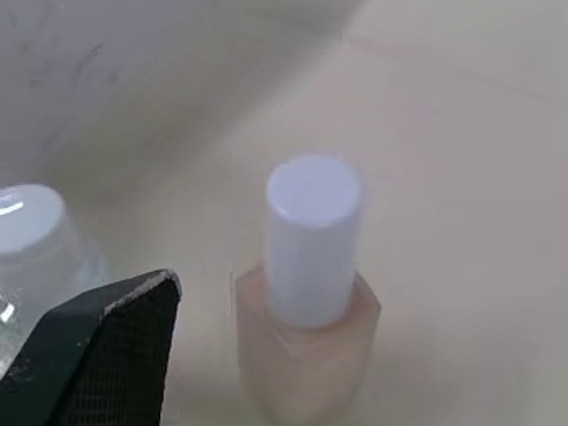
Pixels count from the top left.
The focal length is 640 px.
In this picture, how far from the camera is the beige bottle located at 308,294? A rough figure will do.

The beige bottle located at 308,294 is at a depth of 161 millimetres.

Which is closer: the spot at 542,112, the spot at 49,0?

In the comparison between the spot at 542,112 and the spot at 49,0, the closer to the camera is the spot at 49,0.

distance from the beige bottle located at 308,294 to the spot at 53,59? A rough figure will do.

Measured in 3D, the distance from the beige bottle located at 308,294 to the spot at 53,59 is 173 millimetres.

